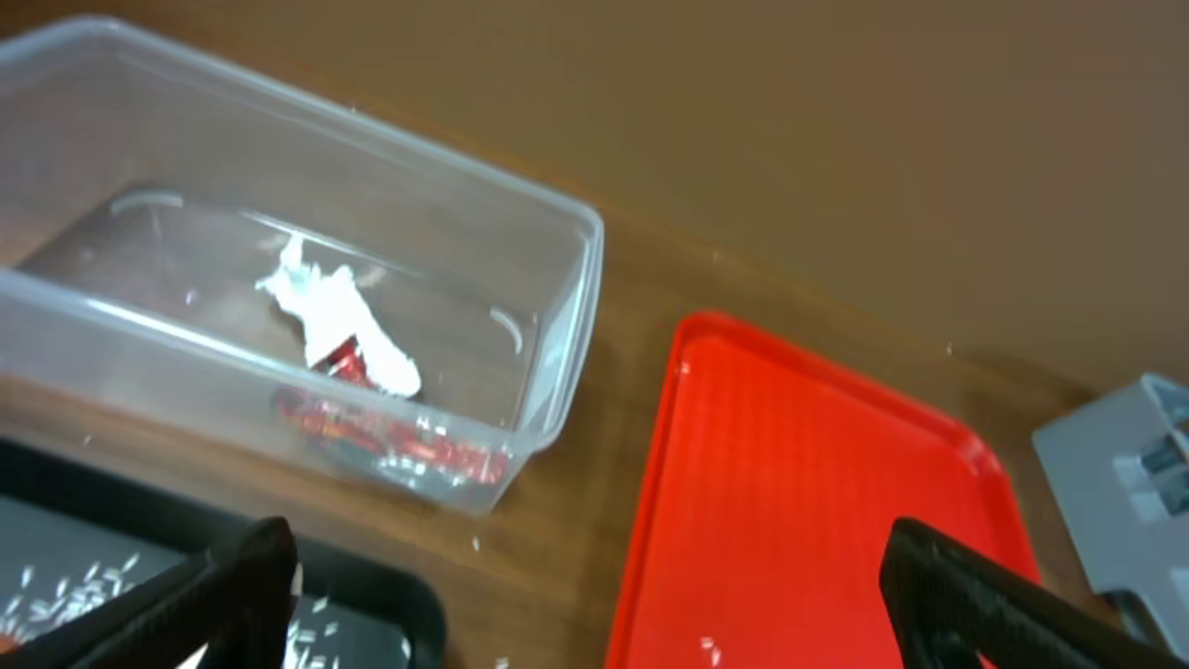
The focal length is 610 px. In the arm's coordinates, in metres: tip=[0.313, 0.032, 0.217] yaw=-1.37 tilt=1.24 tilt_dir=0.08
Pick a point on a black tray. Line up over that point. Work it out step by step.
Black tray: pixel (372, 604)
Going straight down, the gripper lands: below the image
Offset right in the image ≈ -0.031 m
Offset up in the image ≈ 0.055 m
Image right, in the arm's axes = (cos(yaw), sin(yaw)) = (cos(-1.37), sin(-1.37)) = (0.199, -0.980)
Image up, in the arm's axes = (-sin(yaw), cos(yaw)) = (0.980, 0.199)
Move = offset right × image right + offset up × image up = -0.031 × (0.199, -0.980) + 0.055 × (0.980, 0.199) = (0.048, 0.041) m
Goal = tip + move = (0.313, 0.032) + (0.048, 0.041) = (0.361, 0.073) m
Distance to move = √(0.048² + 0.041²) = 0.063 m
Lined up already (within 0.02 m)? 0.063 ≥ 0.02, so no
